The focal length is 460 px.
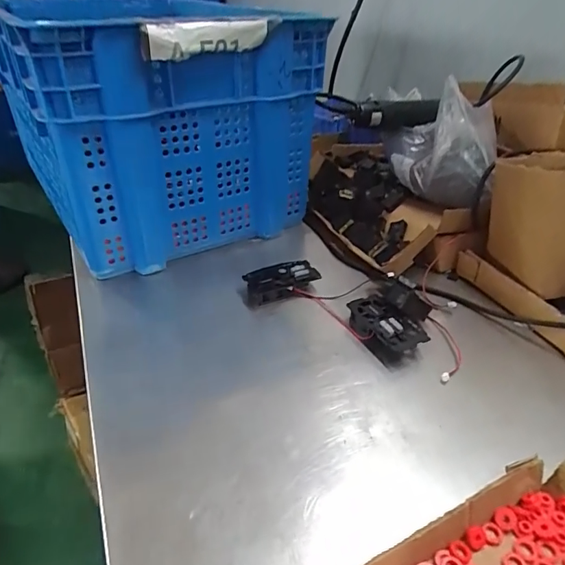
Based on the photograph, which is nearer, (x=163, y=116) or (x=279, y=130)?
(x=163, y=116)

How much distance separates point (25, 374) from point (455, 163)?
1514 millimetres

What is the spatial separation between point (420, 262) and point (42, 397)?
1349 mm

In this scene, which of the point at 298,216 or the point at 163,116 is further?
the point at 298,216

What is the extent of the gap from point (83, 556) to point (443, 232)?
105.6cm

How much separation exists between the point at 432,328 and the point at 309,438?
0.666ft

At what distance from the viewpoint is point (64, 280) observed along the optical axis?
1.049 metres

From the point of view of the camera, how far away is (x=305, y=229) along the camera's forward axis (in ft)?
2.555

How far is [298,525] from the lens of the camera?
35.2cm

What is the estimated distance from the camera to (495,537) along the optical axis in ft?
1.104

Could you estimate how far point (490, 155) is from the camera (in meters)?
0.598

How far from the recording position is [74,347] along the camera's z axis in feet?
3.458

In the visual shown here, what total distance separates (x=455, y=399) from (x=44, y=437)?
52.34 inches

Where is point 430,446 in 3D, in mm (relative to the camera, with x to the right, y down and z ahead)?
(135, 149, 416)

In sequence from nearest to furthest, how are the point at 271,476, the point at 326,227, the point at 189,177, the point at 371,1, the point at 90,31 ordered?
the point at 271,476 → the point at 90,31 → the point at 189,177 → the point at 326,227 → the point at 371,1

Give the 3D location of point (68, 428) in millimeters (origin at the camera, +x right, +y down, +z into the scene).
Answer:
(-499, 339, 1060)

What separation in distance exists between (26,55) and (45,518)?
3.477ft

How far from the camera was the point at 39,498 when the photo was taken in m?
1.146

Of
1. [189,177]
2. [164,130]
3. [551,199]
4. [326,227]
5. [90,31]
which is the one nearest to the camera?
[90,31]

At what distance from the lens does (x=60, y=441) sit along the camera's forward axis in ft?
4.478

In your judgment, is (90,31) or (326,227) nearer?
(90,31)

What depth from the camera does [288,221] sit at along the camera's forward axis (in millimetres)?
725

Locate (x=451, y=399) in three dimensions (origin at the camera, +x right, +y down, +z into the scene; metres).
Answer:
(0.168, 0.116, 0.454)
